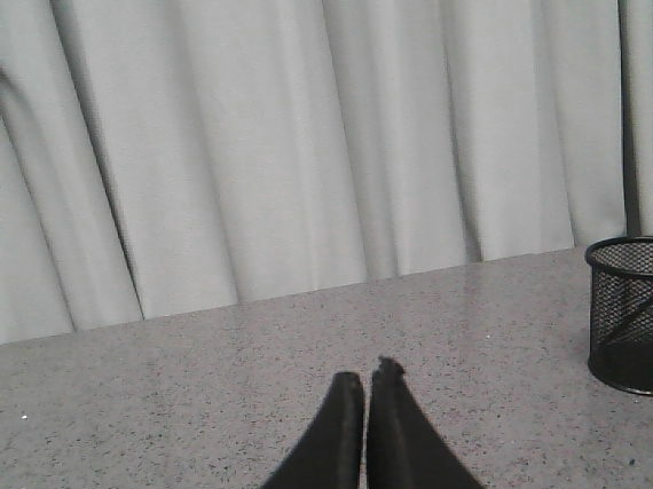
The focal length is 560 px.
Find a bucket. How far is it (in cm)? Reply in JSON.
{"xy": [648, 320], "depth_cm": 39.8}
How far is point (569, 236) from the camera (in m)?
0.75
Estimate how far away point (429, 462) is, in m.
0.08
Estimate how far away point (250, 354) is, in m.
0.54
